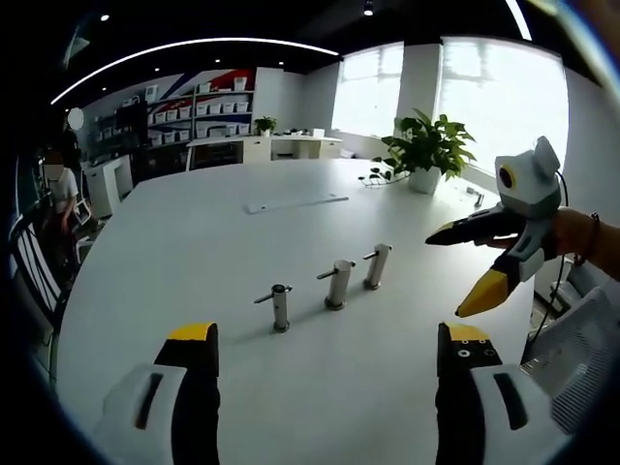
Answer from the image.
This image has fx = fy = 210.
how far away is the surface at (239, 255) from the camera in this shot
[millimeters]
321 millimeters.

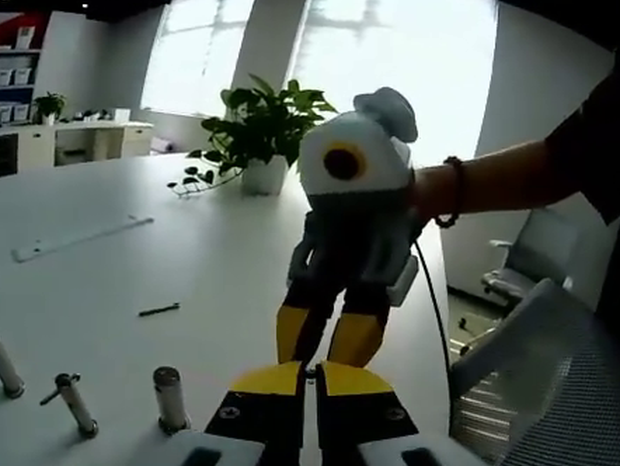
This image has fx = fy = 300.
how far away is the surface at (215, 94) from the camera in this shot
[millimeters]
3118 millimeters.

